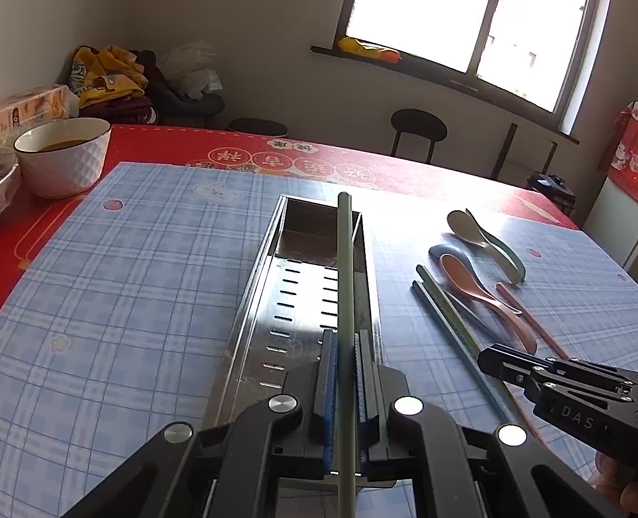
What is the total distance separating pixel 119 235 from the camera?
12.22 inches

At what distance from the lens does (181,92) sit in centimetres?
97.4

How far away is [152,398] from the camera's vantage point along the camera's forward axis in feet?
0.61

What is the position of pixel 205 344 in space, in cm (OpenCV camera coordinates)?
(-8.4, 6.2, 23.3)

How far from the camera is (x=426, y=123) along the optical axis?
4.224 feet

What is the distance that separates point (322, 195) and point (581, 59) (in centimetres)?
199.5

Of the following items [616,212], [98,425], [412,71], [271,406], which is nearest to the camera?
[271,406]

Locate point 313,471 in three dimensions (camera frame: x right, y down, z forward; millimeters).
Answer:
(-2, 50, 69)

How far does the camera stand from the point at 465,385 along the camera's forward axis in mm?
243

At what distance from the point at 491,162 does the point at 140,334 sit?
172.9cm

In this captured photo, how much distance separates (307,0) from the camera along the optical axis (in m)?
1.03

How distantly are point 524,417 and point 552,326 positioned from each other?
0.16 metres

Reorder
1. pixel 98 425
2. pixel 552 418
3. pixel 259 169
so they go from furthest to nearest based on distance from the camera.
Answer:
pixel 259 169
pixel 98 425
pixel 552 418

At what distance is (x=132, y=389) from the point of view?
187 millimetres

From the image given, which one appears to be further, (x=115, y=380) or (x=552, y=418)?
(x=115, y=380)

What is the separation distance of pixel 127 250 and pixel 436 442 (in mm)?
318

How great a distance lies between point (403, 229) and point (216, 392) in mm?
343

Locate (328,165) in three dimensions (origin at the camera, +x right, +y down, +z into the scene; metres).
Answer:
(0.016, -0.163, 0.582)

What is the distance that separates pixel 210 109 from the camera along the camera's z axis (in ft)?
3.39

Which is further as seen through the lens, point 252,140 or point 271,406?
point 252,140

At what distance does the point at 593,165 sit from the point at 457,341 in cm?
212.3

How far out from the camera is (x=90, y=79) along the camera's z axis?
0.67 metres

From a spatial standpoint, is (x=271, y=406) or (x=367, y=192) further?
(x=367, y=192)
